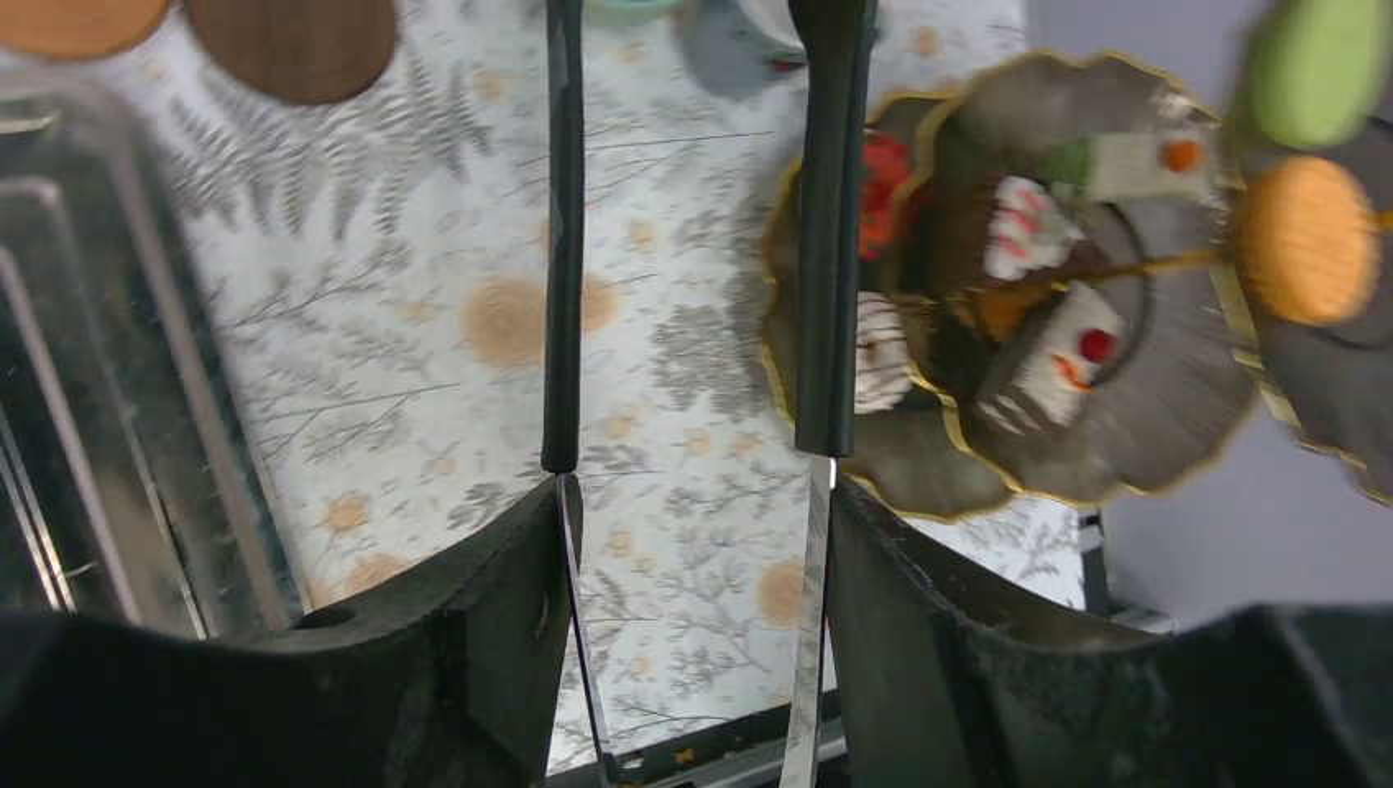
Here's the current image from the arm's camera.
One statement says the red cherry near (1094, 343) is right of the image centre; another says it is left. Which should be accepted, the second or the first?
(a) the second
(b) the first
b

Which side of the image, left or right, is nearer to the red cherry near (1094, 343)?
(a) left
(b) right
b

